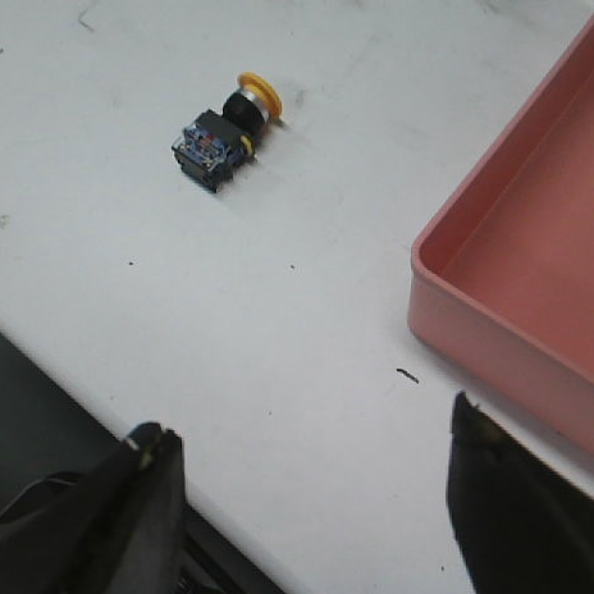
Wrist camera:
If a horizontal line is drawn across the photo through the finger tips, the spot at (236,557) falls below it.
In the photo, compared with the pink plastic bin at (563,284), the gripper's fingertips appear lower.
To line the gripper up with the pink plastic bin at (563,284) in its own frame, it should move 6.3 inches right and 2.5 inches down.
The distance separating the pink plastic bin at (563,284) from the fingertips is 12.9 inches.
